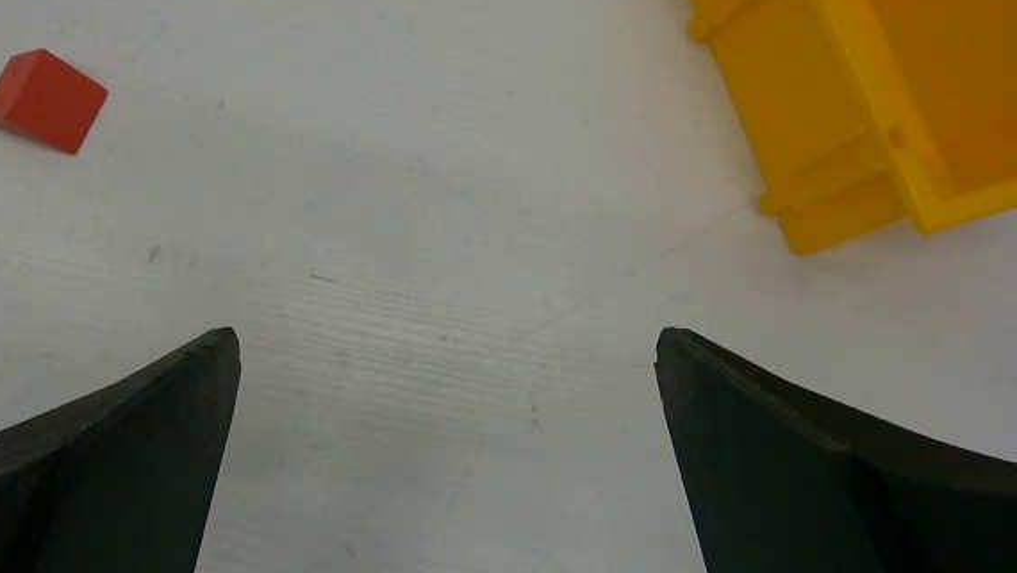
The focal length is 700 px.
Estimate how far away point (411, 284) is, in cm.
27.0
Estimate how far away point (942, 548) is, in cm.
6.3
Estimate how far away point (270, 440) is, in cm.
24.6
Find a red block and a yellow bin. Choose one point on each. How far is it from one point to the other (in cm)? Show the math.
Red block: pixel (43, 99), depth ≈ 24.7 cm
Yellow bin: pixel (828, 20), depth ≈ 24.3 cm
Difference across the image ≈ 27.8 cm
Depth difference = 24.7 - 24.3 = 0.4 cm
Total distance = sqrt(difference across the image^2 + depth difference^2) = sqrt(27.8^2 + 0.4^2) = 27.8 cm
